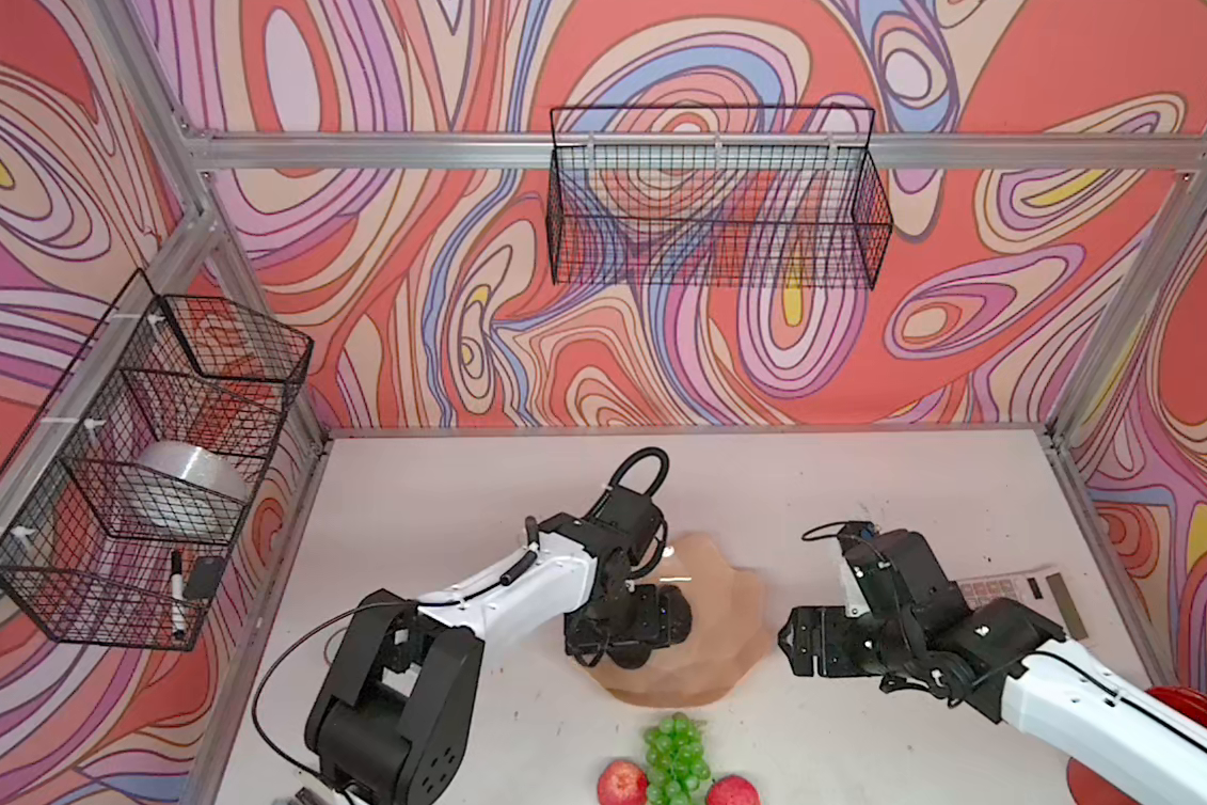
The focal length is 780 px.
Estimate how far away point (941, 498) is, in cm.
116.5
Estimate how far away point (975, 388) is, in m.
1.243
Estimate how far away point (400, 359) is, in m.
1.169
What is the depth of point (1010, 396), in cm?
125.6
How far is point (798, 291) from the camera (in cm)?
110.8
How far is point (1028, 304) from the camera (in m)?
1.116
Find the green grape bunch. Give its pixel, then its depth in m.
(677, 762), 0.845 m
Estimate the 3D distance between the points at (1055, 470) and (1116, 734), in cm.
82.2
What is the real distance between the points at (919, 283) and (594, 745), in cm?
75.7
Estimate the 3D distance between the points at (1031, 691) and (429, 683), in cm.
40.6
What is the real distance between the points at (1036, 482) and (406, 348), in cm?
97.2
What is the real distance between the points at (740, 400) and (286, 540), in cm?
72.1
